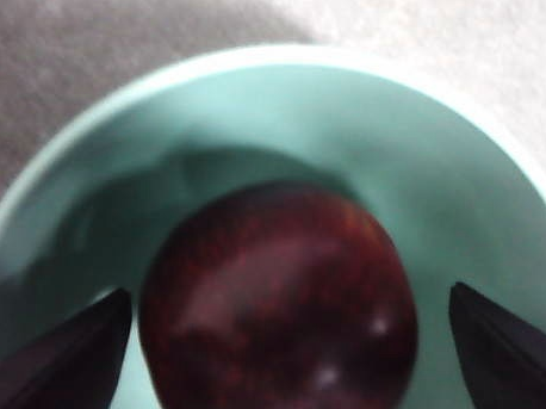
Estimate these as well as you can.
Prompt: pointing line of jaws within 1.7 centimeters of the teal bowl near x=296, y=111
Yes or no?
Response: no

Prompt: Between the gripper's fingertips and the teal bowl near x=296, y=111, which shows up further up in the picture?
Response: the teal bowl near x=296, y=111

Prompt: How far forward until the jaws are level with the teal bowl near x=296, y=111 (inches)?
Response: 0.7

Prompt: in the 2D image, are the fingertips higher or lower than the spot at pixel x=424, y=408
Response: higher

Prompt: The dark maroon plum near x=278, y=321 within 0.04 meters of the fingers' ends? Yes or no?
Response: yes

